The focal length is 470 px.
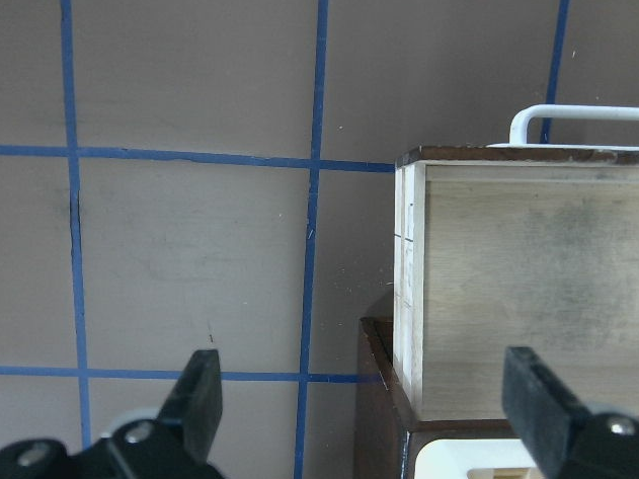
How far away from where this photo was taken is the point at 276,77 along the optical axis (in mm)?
465

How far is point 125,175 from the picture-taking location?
0.476 meters

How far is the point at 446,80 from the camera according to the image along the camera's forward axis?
1.555ft

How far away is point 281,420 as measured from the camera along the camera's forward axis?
53.8 cm

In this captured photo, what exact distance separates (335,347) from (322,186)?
7.02 inches

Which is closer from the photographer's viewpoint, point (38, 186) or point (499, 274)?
point (499, 274)

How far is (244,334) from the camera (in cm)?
51.6

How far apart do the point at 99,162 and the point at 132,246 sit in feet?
0.293

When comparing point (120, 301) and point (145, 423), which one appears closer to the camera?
point (145, 423)

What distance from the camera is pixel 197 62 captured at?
45.9cm

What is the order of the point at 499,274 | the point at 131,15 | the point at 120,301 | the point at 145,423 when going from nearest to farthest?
the point at 145,423, the point at 499,274, the point at 131,15, the point at 120,301

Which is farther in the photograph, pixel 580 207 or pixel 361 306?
pixel 361 306

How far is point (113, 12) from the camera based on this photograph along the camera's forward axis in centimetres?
44.6

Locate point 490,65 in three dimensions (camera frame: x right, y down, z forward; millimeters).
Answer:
(173, -176, 473)

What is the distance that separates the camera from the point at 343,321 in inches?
20.41

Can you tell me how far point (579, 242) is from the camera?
393 mm

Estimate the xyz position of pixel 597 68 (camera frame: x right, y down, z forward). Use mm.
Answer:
(286, -176, 479)

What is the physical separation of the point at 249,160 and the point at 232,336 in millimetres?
190

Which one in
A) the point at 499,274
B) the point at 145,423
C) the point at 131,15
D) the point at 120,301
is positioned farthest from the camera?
the point at 120,301

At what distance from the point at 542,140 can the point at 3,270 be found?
0.573m

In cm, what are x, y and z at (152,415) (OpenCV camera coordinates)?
(-18.4, 19.4, 52.5)

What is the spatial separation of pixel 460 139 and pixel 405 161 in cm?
16.1

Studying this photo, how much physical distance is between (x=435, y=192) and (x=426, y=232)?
0.033 metres
